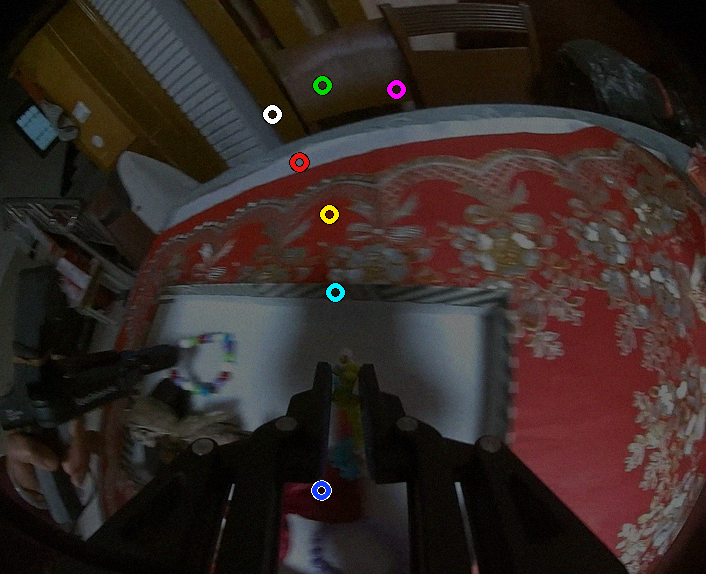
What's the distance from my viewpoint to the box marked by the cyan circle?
Estimated at 7.3 in.
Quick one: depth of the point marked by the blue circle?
It's about 5.3 in away.
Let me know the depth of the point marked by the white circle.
29.2 in.
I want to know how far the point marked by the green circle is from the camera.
Looks like 23.2 in.
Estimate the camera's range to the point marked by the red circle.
About 13.3 in from the camera.
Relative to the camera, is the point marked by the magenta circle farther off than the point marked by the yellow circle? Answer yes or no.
yes
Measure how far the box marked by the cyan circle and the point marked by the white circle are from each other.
The distance is about 34.4 in.
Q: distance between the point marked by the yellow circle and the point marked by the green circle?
Best guess: 24.5 in.
